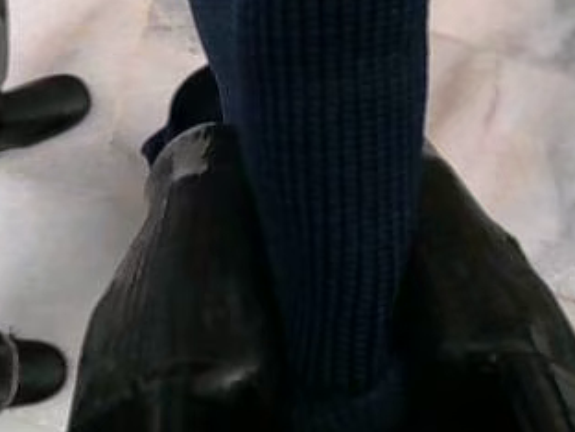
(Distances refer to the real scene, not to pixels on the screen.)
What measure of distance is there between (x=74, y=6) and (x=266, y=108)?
0.893 metres

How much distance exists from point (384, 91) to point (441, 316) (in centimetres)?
1.8

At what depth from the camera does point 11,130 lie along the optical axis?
0.809 meters

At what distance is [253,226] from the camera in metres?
0.066

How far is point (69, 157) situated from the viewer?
0.849m

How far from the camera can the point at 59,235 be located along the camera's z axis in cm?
83.4

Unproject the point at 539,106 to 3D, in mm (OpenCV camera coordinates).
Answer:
(321, -141, 952)

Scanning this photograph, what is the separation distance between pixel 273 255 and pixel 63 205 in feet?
2.682

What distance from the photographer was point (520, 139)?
0.943m

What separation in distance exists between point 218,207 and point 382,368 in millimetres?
20

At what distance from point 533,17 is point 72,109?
59.9 centimetres

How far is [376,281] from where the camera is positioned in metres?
0.062

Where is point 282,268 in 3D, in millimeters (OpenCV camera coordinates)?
(0, 4, 63)

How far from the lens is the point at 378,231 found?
0.199 ft

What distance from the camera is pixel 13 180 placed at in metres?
0.837

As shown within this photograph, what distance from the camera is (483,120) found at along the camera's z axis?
0.941 m

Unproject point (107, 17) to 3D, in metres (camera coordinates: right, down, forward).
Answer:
(-0.218, -0.241, 0.881)
